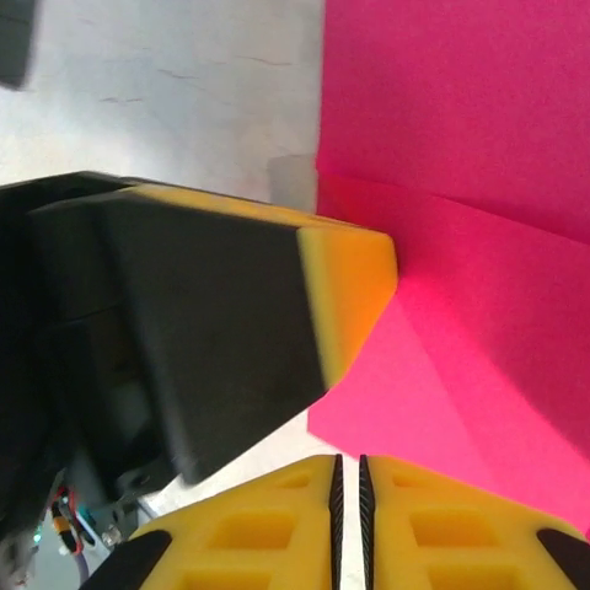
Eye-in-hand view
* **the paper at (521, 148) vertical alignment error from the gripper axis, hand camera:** Up 5.6 cm
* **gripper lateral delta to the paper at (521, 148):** Right 3.6 cm
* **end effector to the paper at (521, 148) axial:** 3.8 cm
